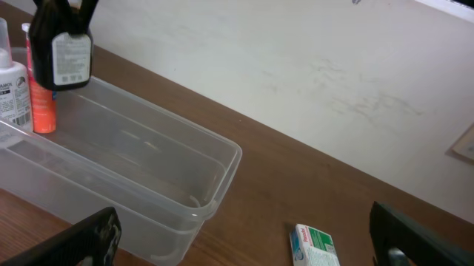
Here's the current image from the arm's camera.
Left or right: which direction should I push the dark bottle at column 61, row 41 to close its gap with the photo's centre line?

right

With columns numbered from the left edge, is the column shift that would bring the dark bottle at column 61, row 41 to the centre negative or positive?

positive

